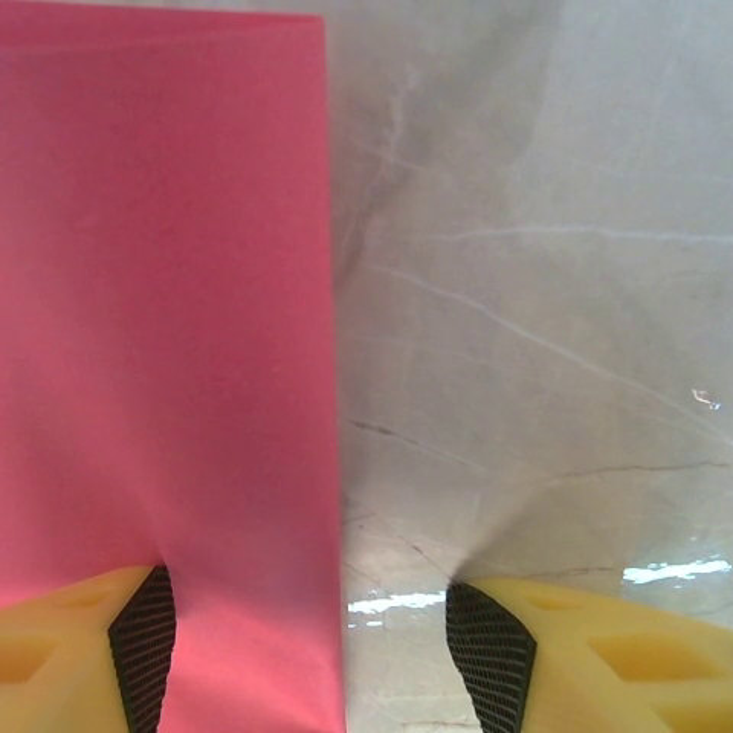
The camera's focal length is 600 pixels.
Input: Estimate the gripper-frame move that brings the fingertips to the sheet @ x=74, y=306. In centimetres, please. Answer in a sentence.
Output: For the jaws to reach the sheet @ x=74, y=306, they need to travel 2.9 cm to the left, 4.8 cm up and 0.2 cm back.
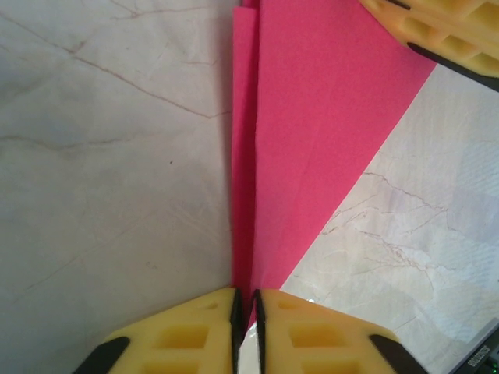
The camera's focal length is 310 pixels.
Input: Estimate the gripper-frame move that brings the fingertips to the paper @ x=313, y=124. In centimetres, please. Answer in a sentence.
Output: For the jaws to reach the paper @ x=313, y=124, they need to travel 2.0 cm to the right, 4.9 cm up and 2.3 cm forward.
